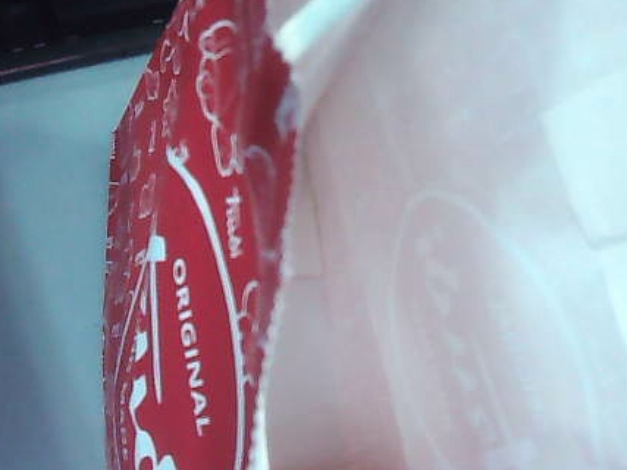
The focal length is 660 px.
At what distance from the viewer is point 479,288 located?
20.0cm

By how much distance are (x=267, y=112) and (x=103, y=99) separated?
0.994 feet

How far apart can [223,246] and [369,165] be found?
0.100 m

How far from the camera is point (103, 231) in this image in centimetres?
34.4

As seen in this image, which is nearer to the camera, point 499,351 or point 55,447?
point 499,351

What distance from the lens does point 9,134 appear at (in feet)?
1.128

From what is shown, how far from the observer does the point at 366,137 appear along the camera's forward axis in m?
0.193

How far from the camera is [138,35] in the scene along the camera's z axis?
365 mm

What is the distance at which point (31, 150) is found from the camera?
1.132 feet

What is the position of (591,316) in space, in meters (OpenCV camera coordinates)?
(0.086, 0.025, 0.205)

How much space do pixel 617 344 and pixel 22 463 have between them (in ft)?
0.846

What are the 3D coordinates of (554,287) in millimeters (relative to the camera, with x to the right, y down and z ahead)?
(74, 16, 204)

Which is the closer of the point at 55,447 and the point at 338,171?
the point at 338,171

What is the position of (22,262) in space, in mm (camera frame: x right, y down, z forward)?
(-142, 13, 328)

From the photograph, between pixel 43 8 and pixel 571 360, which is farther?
pixel 43 8

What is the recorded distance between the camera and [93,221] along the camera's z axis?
1.129 feet

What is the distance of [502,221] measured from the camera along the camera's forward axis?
20.4cm

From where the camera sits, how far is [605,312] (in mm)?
206

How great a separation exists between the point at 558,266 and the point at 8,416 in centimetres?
25.1

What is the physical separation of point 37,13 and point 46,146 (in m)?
0.064

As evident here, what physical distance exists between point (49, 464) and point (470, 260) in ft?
0.732
